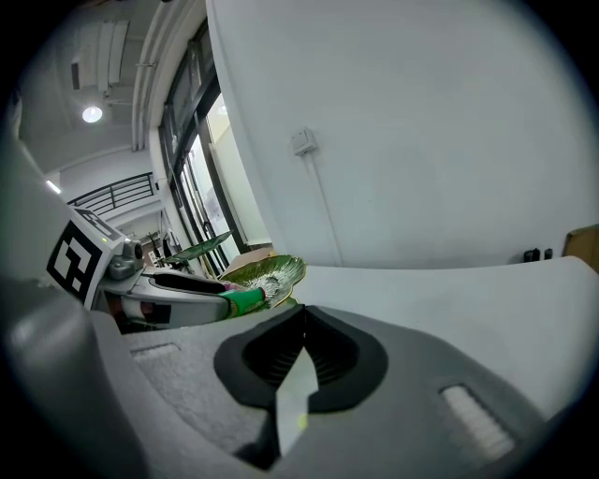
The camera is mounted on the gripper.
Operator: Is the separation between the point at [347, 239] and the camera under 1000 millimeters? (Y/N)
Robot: Y
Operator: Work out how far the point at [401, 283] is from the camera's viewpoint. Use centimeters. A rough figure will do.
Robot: 32 centimeters
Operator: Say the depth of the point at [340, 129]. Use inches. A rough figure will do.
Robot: 16 inches
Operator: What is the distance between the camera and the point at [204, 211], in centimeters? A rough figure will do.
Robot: 192 centimeters
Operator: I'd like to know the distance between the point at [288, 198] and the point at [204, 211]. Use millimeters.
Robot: 1943 millimeters
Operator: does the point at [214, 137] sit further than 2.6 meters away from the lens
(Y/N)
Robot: N
